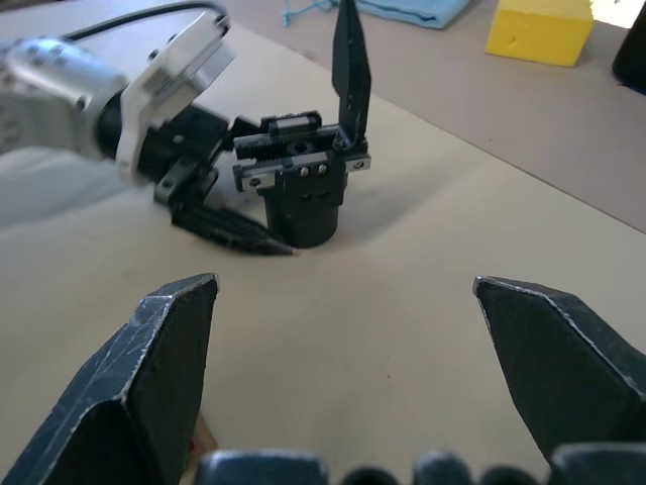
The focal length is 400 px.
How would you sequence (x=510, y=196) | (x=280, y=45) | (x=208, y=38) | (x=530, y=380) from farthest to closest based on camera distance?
(x=280, y=45) > (x=510, y=196) > (x=208, y=38) > (x=530, y=380)

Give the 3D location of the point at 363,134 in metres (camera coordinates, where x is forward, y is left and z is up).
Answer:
(0.204, -0.020, 0.054)

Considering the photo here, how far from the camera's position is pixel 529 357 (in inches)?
3.22

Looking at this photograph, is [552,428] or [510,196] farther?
[510,196]

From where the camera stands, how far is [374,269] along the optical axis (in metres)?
0.24

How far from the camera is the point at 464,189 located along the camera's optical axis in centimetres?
27.4

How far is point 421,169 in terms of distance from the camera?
0.29m

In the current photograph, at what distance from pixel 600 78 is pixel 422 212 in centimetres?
27.3

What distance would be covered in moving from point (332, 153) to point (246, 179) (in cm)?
4.8

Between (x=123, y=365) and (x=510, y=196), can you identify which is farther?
(x=510, y=196)

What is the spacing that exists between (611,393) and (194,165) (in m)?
0.22

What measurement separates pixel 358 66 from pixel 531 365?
14.7 centimetres

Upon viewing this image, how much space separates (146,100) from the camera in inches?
8.36

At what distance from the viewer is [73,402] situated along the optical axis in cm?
5.7

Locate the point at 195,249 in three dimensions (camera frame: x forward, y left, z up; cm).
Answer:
(24.6, 8.0, -0.6)

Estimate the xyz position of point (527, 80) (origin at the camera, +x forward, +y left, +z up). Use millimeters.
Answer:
(375, -193, 152)

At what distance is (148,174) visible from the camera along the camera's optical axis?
0.24 m

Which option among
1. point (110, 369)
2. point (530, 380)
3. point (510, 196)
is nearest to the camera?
point (110, 369)

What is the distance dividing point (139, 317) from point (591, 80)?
0.45 m

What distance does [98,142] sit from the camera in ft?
0.80

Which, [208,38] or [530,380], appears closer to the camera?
[530,380]

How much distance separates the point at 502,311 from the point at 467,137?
0.817 ft

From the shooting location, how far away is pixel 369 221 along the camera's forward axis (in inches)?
10.18
